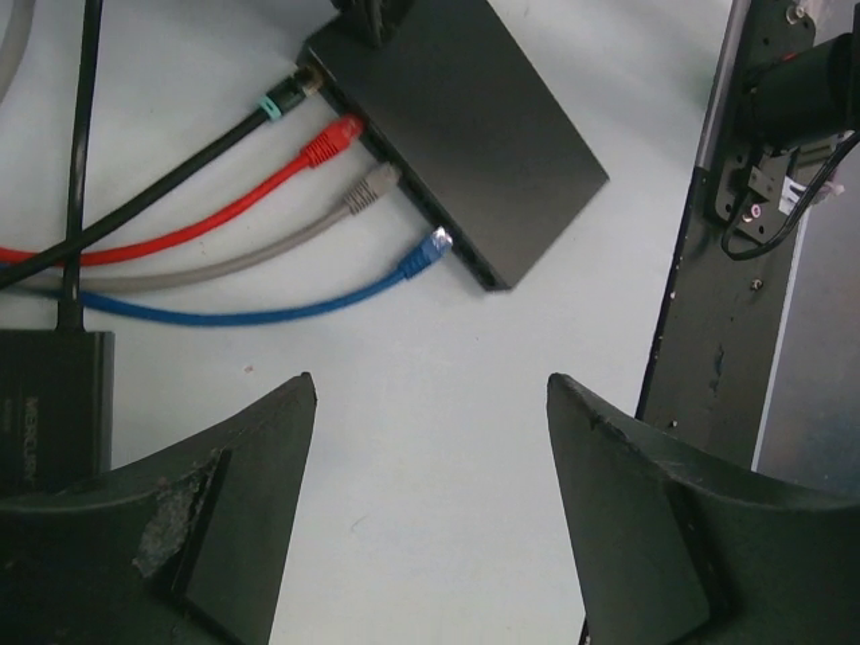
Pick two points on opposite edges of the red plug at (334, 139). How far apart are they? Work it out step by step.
Physical size ~ 3.4 cm
Edges: (306, 161), (361, 120)
Apparent size = sqrt((361 - 306)**2 + (161 - 120)**2) = 69 px
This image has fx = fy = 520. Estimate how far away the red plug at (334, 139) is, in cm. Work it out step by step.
Depth = focal length * physical size / apparent size = 520 * 3.4 / 69 = 25.6 cm
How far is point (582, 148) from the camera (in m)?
0.308
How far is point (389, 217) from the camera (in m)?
0.281
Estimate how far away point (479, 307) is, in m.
0.304
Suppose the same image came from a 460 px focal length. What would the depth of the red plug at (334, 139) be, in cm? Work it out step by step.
Depth = focal length * physical size / apparent size = 460 * 3.4 / 69 = 22.7 cm
